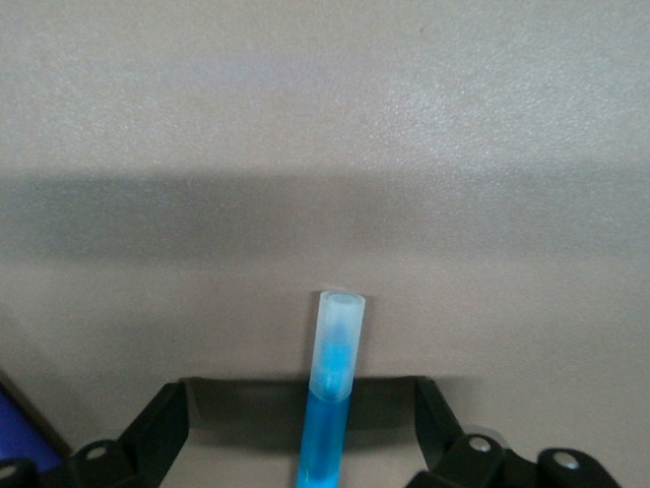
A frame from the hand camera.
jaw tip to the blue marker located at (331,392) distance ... 31 millimeters.
